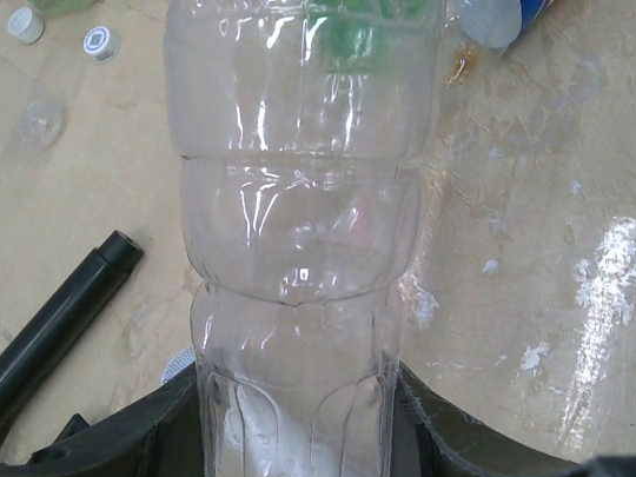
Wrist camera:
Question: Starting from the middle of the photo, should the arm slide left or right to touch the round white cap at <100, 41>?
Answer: left

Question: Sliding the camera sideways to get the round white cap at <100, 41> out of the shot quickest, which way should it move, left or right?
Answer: right

